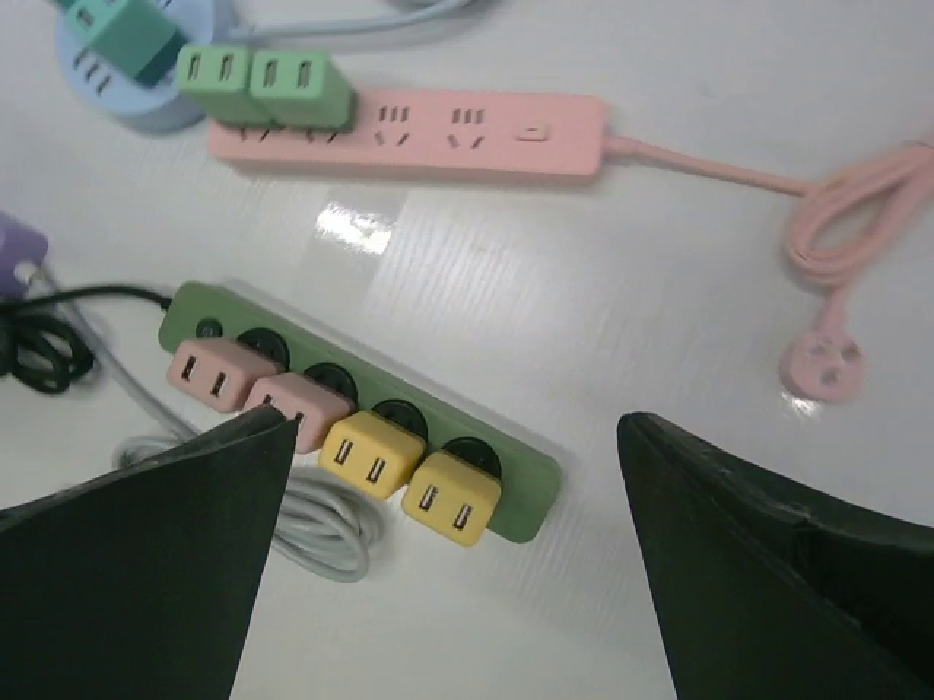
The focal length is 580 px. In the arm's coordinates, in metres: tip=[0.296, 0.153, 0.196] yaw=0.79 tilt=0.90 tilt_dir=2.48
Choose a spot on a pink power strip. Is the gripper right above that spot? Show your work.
Pink power strip: pixel (410, 131)
Spot straight below the gripper: (507, 384)
Offset right in the picture ≈ -0.052 m
Offset up in the picture ≈ 0.141 m
Picture right, in the arm's axes = (cos(yaw), sin(yaw)) = (cos(0.79), sin(0.79)) = (0.704, 0.710)
Picture up, in the arm's axes = (-sin(yaw), cos(yaw)) = (-0.710, 0.704)
Move = offset right × picture right + offset up × picture up = -0.052 × (0.704, 0.710) + 0.141 × (-0.710, 0.704) = (-0.137, 0.062) m
Target = tip + move = (0.296, 0.153) + (-0.137, 0.062) = (0.159, 0.215) m
Length of the move = √((-0.137)² + 0.062²) = 0.150 m
Lined up (within 0.02 m)? 0.150 ≥ 0.02, so no
